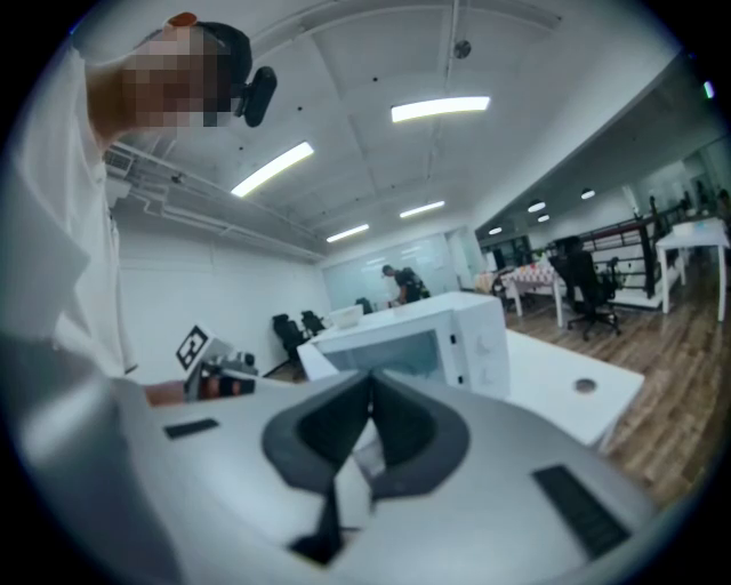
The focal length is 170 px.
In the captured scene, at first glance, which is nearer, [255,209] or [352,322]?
[352,322]

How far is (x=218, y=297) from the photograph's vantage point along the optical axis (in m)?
2.465

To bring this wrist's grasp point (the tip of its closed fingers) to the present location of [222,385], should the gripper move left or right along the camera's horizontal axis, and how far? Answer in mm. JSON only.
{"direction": "left", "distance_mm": 170}

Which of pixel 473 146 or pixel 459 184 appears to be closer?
pixel 473 146

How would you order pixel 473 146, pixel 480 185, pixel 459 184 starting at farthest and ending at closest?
1. pixel 459 184
2. pixel 480 185
3. pixel 473 146

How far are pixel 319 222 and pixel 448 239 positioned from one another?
167.33 inches

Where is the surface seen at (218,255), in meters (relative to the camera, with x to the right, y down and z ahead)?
(-2.875, -0.606, 2.616)

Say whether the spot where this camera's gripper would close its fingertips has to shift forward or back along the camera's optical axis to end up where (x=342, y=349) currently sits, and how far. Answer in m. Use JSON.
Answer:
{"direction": "forward", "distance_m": 0.287}

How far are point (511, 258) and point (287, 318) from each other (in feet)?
22.194

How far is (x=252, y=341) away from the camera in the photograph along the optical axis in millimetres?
2912

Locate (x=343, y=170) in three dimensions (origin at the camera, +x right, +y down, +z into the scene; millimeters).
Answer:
(-602, -2607, 3396)

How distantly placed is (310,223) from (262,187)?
2123mm

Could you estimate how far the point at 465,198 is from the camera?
4927 millimetres

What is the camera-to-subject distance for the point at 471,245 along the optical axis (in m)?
5.127

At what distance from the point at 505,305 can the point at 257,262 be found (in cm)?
571.0

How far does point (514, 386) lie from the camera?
0.340 m

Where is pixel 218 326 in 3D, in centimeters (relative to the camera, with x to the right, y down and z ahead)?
(-257.3, 66.3, 232.9)

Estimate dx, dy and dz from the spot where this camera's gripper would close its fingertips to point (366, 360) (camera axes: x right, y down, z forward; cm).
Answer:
(-0.9, 23.3, 53.3)

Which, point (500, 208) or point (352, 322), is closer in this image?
point (352, 322)

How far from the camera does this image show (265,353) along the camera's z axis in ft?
10.174

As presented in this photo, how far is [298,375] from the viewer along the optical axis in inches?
110.61

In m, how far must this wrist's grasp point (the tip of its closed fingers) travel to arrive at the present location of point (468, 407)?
0.069

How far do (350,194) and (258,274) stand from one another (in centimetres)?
318.1

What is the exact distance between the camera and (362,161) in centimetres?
322.8

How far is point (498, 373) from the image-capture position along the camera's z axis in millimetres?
300

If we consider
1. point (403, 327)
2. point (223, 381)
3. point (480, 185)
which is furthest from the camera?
point (480, 185)

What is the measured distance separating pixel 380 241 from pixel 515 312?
4.335 m
